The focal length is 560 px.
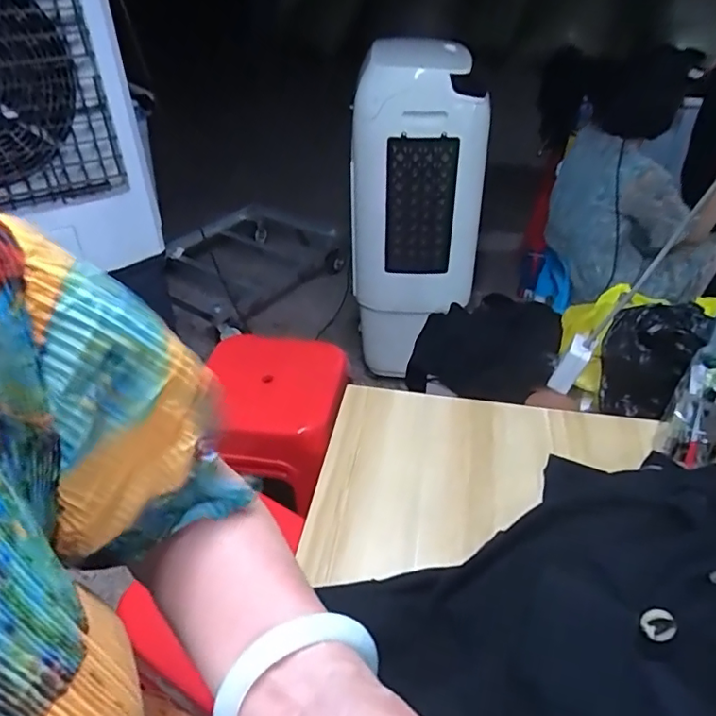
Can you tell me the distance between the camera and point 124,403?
22.2 centimetres

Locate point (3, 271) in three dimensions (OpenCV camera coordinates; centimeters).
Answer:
(-11.9, -2.9, 18.9)

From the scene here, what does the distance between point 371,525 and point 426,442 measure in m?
0.150

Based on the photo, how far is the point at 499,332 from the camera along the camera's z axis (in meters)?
1.188

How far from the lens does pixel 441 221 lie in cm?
151.4

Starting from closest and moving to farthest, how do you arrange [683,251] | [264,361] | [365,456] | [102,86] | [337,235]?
[365,456]
[264,361]
[102,86]
[683,251]
[337,235]

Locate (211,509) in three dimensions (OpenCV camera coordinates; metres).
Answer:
(-0.076, 0.078, 0.290)

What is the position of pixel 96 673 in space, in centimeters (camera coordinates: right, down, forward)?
(-9.2, 11.2, 19.8)

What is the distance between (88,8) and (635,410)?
143.2cm

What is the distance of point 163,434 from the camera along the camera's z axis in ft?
0.786

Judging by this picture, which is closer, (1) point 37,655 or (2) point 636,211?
(1) point 37,655

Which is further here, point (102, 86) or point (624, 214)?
point (624, 214)

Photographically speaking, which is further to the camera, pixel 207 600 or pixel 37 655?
pixel 207 600

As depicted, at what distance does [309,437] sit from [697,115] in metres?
1.889

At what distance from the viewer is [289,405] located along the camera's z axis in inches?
44.79

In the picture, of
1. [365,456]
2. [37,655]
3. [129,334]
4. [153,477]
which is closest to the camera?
[37,655]

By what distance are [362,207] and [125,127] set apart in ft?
2.144

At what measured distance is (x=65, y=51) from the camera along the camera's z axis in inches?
52.14

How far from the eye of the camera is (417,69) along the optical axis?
1.317 m

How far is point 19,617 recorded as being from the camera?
17.5 cm

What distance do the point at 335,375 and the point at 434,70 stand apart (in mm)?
762

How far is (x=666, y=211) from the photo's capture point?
147.2 centimetres

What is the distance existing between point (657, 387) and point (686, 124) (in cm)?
176.3
